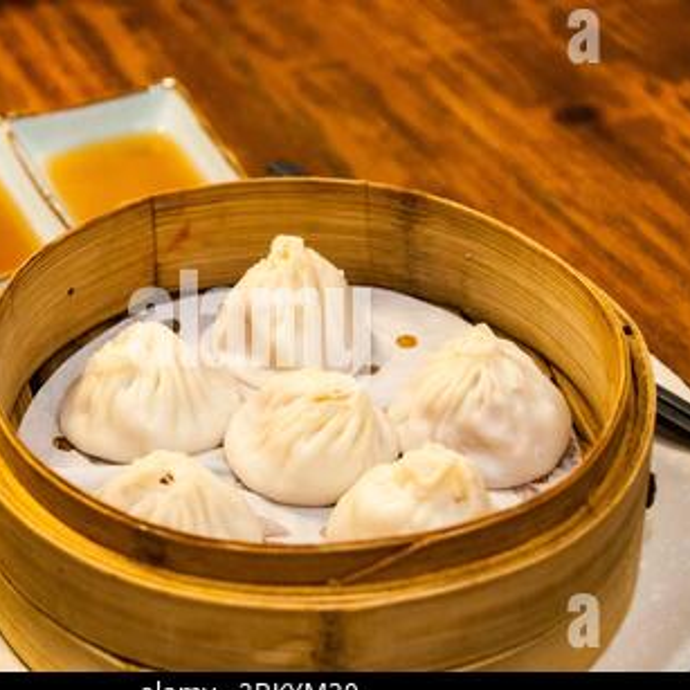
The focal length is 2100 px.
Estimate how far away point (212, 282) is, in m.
0.690
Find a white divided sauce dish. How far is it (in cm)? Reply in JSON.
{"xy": [14, 174], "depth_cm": 82.8}
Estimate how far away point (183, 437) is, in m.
0.638
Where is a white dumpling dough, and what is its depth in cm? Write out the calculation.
Pixel: (486, 410)
Endpoints: (414, 376), (567, 446)
Span in the image = sqrt((567 - 414)^2 + (446 - 376)^2) = 168 px
True span: about 5.0 cm
Distance from the camera = focal length * true span / span in the image = 2100 * 5.0 / 168 = 62.5 cm
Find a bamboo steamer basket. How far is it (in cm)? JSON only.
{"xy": [302, 589], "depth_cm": 55.8}
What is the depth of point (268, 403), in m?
0.634
